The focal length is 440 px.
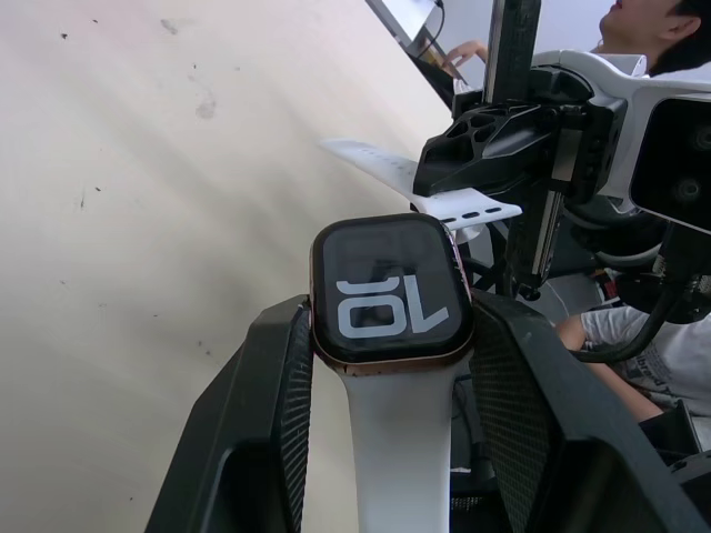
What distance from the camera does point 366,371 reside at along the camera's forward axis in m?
0.087

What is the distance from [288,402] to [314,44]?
34.5cm

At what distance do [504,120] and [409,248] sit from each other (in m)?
0.059

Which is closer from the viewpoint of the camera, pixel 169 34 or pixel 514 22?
pixel 514 22

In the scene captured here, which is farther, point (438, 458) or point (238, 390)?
point (438, 458)

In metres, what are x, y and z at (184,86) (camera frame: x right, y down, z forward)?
(-0.084, -0.088, 0.214)

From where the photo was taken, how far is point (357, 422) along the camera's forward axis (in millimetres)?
94

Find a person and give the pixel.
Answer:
(657, 21)

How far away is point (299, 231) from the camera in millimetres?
226

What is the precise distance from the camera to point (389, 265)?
0.324 feet

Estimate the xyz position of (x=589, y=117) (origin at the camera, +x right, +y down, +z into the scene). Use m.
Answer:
(0.081, -0.051, 0.149)

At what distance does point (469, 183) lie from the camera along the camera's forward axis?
0.124 meters

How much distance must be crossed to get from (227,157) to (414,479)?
0.563 feet

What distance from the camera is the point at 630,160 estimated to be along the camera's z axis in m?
0.154

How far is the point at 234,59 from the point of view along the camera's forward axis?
0.837ft

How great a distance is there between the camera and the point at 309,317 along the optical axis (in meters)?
0.093

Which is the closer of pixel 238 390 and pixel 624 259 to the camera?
pixel 238 390

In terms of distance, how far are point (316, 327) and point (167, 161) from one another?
0.131m
